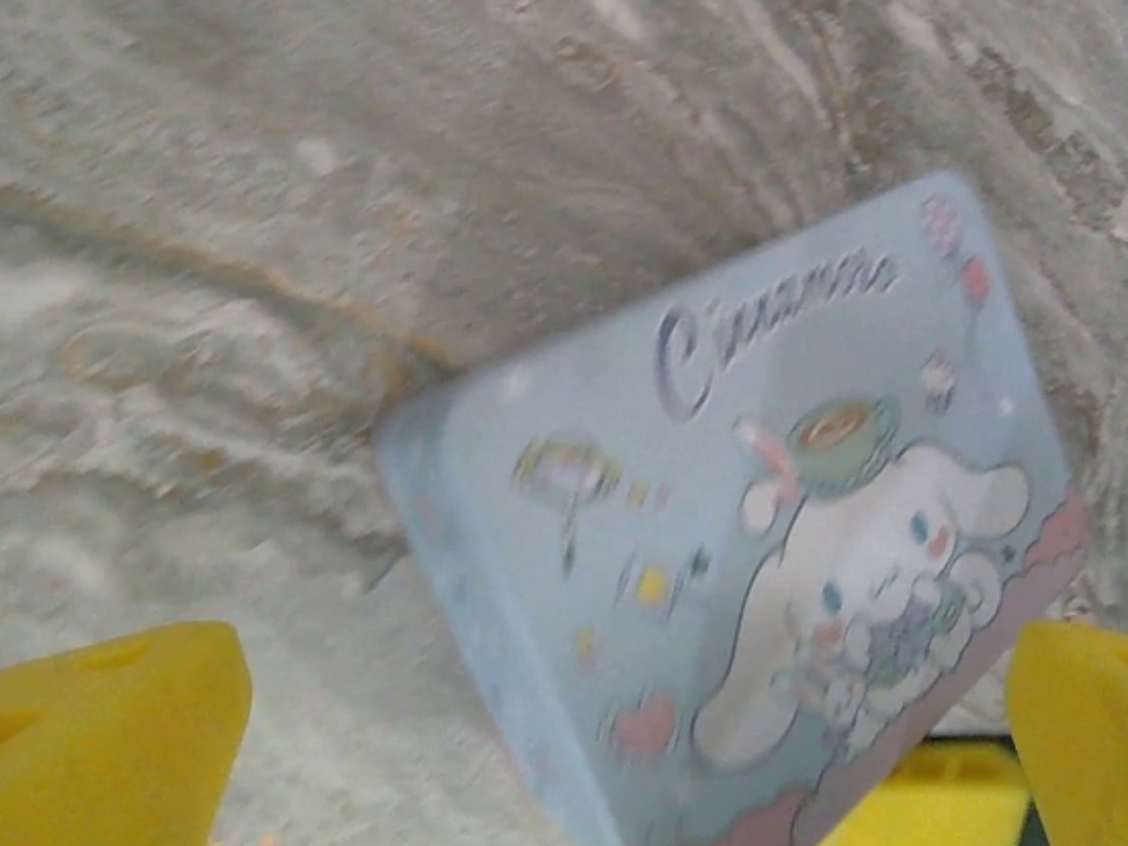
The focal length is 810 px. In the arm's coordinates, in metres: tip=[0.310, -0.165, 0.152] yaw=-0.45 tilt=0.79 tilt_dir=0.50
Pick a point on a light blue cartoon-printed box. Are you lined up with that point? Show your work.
Light blue cartoon-printed box: at (627, 547)
Spot straight below the gripper: (360, 574)
Error right in the picture ~ 0.036 m
Error up in the picture ~ 0.010 m
Picture right, in the arm's axes = (cos(yaw), sin(yaw)) = (cos(-0.45), sin(-0.45)) = (0.900, -0.435)
Picture up, in the arm's axes = (-sin(yaw), cos(yaw)) = (0.435, 0.900)
Move = error right * picture right + error up * picture up = 0.036 * (0.900, -0.435) + 0.010 * (0.435, 0.900) = (0.037, -0.007) m
New position = tip + move = (0.310, -0.165) + (0.037, -0.007) = (0.347, -0.172) m
Distance to move = sqrt(0.037**2 + (-0.007)**2) = 0.038 m
Lined up (within 0.02 m)? 0.038 >= 0.02, so no
